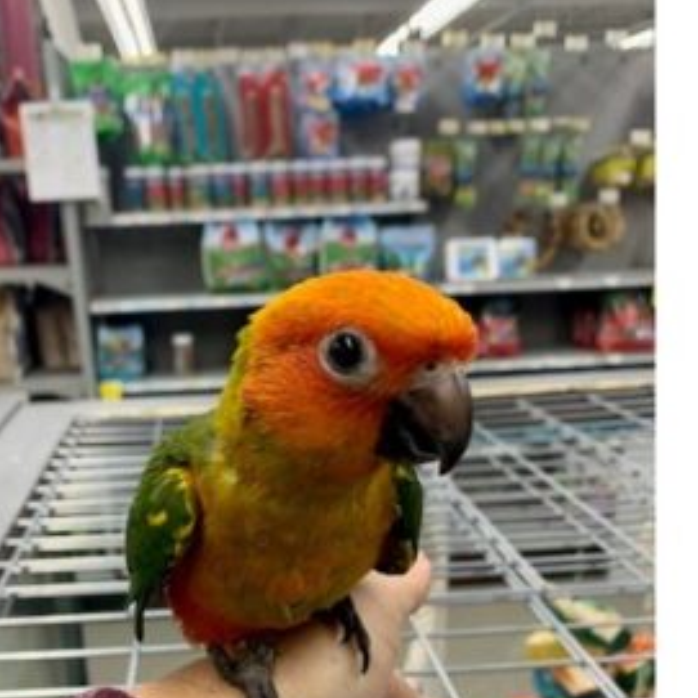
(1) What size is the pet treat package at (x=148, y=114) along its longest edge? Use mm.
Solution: 209 millimetres
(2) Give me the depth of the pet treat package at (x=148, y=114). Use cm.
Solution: 234.3 centimetres
